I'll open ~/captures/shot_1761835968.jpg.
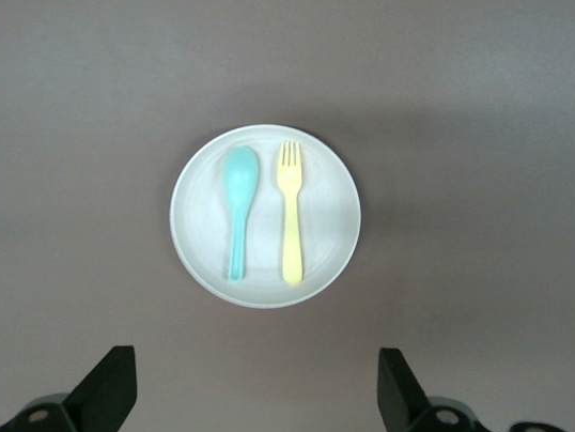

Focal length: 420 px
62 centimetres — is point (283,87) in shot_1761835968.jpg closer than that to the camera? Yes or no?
yes
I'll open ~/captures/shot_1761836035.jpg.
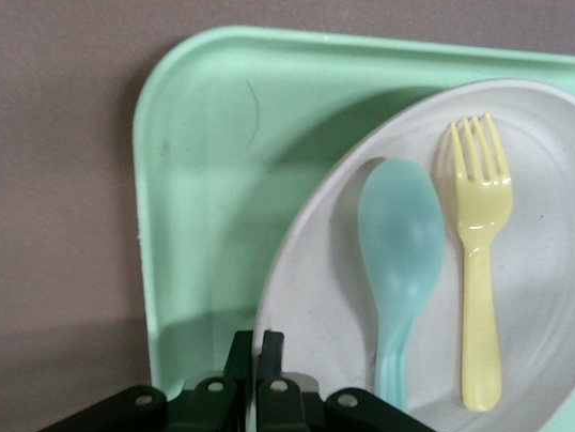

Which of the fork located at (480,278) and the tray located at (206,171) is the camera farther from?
the fork
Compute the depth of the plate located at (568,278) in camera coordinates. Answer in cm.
about 20.1 centimetres
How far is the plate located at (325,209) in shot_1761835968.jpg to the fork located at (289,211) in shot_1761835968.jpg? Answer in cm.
about 4.1 centimetres
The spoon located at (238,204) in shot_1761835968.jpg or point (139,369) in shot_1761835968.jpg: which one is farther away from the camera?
point (139,369) in shot_1761835968.jpg
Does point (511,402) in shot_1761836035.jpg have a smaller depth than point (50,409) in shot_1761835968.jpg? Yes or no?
no
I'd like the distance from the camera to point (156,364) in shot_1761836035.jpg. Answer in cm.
about 14.3 centimetres
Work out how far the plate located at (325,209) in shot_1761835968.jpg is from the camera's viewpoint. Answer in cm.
about 45.4 centimetres
